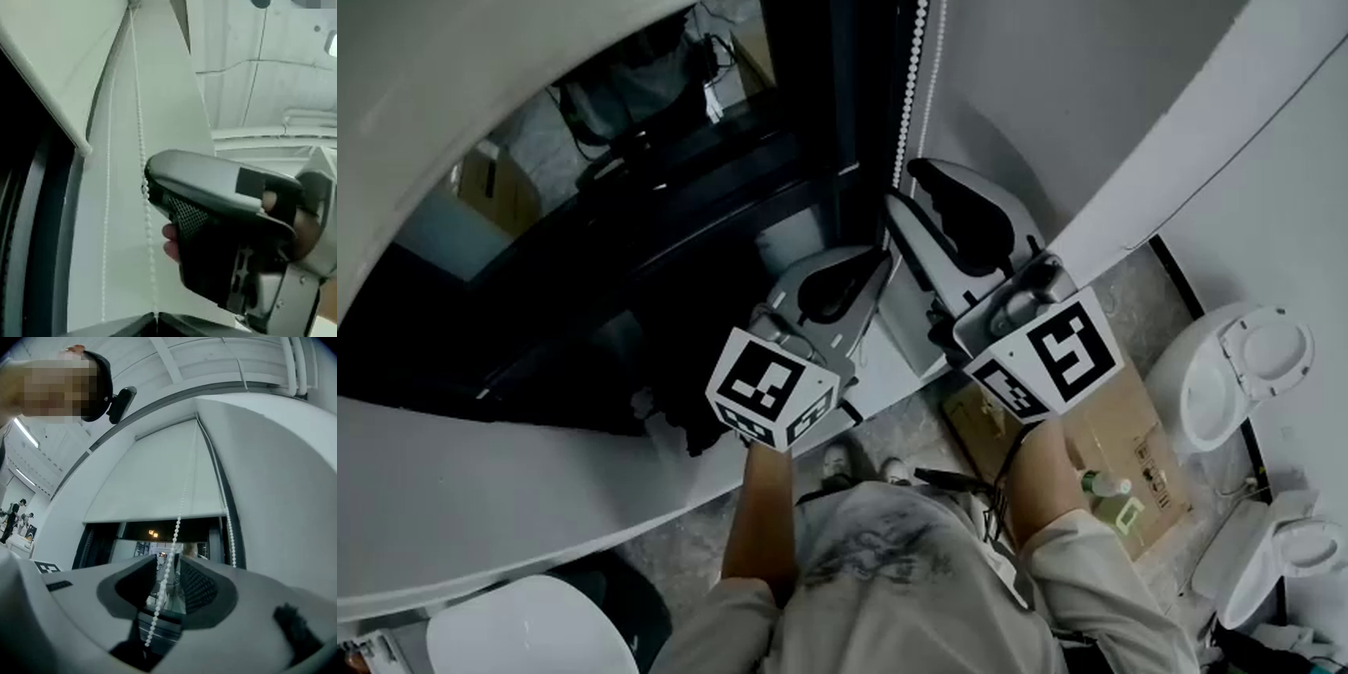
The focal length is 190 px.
camera depth of the surface at [291, 107] = 196cm
the surface at [316, 122] range from camera = 190cm
the surface at [204, 310] vs the surface at [157, 226] nearer camera = The surface at [204, 310]
the surface at [246, 60] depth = 159cm
the surface at [238, 65] depth value = 164cm
the surface at [254, 326] camera distance = 9cm
